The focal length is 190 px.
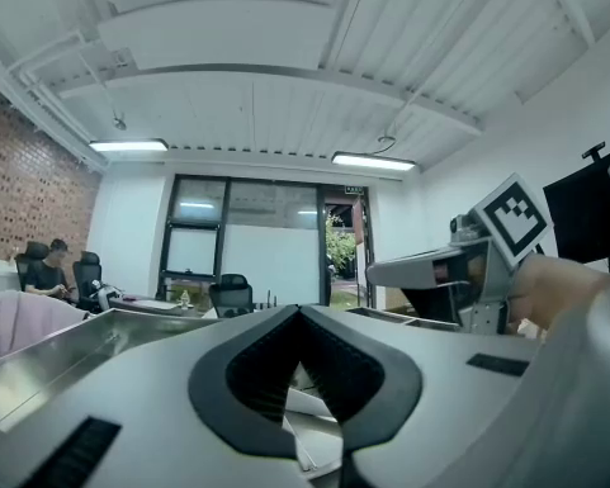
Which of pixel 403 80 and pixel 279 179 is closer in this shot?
pixel 403 80

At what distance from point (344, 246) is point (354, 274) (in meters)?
0.57

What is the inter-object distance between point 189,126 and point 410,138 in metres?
3.33

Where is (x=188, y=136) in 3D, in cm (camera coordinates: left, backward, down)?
(179.9, -233.5, -158.6)

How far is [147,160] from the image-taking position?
2.54 meters

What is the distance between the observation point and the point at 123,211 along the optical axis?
2455 mm

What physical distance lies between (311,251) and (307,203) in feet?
2.91

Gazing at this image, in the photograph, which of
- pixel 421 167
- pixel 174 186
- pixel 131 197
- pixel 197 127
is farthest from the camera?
pixel 421 167

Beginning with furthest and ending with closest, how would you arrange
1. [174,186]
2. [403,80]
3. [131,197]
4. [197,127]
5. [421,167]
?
[421,167] > [174,186] > [131,197] > [197,127] > [403,80]

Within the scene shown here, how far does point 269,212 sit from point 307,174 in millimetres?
986

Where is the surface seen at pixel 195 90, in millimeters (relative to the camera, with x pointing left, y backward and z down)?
(1237, -1525, -1665)

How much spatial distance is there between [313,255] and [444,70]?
3.20 metres

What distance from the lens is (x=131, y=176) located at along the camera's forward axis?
2.53m

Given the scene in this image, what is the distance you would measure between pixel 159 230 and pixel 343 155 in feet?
10.03

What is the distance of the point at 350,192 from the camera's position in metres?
3.72

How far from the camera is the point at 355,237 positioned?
12.312 ft

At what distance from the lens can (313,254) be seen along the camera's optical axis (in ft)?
11.04

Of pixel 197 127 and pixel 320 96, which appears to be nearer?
pixel 320 96

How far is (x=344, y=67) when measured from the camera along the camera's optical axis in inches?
54.63

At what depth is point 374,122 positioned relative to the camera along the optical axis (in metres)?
2.19

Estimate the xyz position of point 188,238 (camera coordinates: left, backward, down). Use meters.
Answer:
(1.990, -2.986, -0.036)

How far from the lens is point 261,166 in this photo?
9.842 feet
